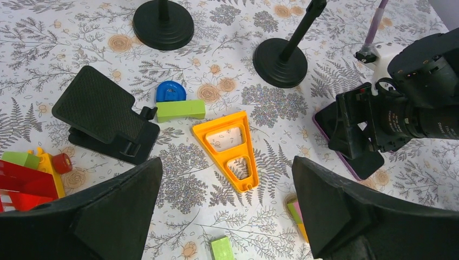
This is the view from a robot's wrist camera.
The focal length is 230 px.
1. Could you work out how far sideways the hand has to go to line up with the dark phone @ <362, 166>?
Right by 23.9 cm.
2. Robot self-check: advance 8 cm in gripper direction; still short of the dark phone @ <362, 166>? True or false?
True.
